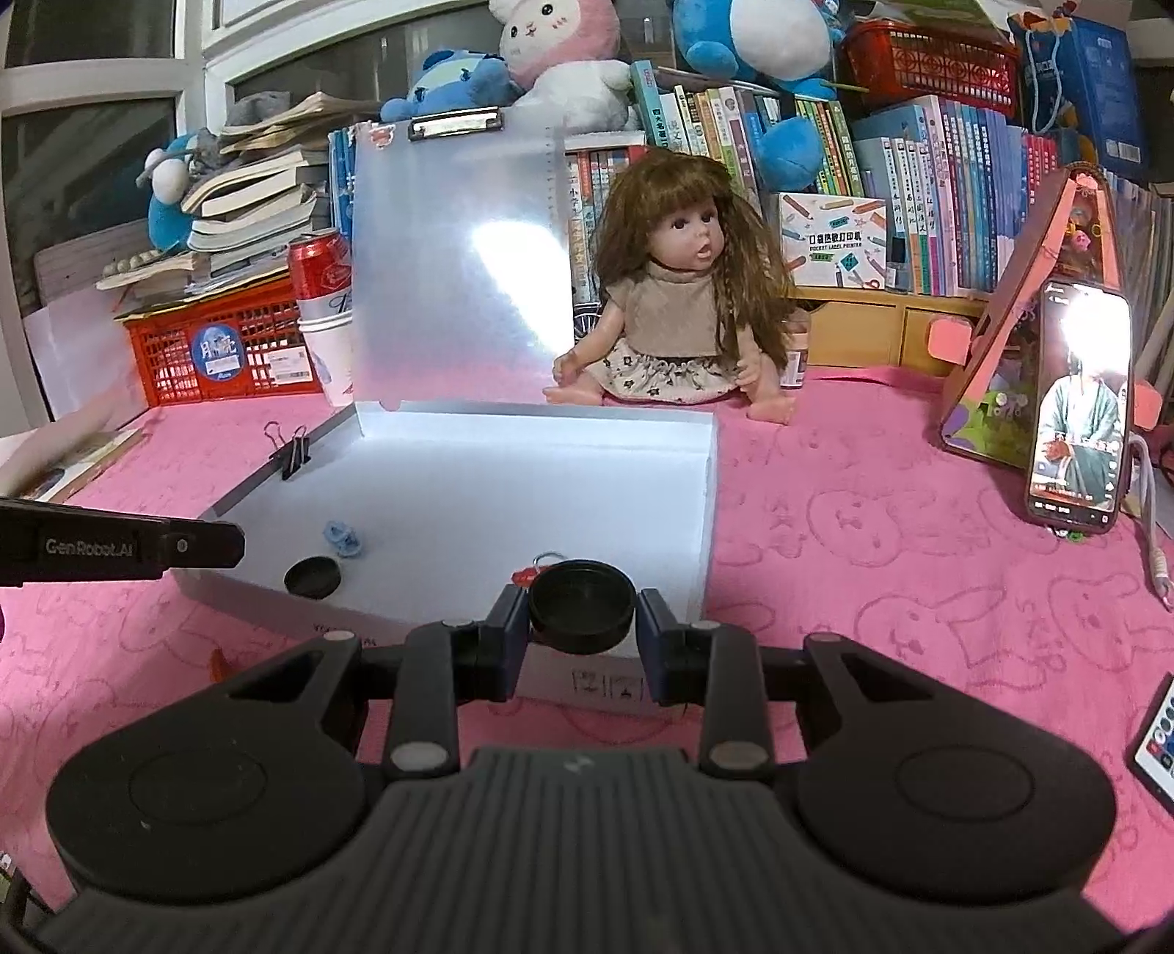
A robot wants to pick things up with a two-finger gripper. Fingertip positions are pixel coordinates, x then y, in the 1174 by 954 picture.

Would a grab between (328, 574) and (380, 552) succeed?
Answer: No

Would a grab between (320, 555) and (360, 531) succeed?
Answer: Yes

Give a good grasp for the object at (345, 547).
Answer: [[317, 558], [366, 531]]

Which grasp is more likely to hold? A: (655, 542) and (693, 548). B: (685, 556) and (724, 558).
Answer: B

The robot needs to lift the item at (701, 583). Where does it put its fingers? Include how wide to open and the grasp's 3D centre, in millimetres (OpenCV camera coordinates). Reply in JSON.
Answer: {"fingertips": [[682, 547], [729, 553]], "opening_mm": 26, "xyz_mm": [67, 45, 285]}

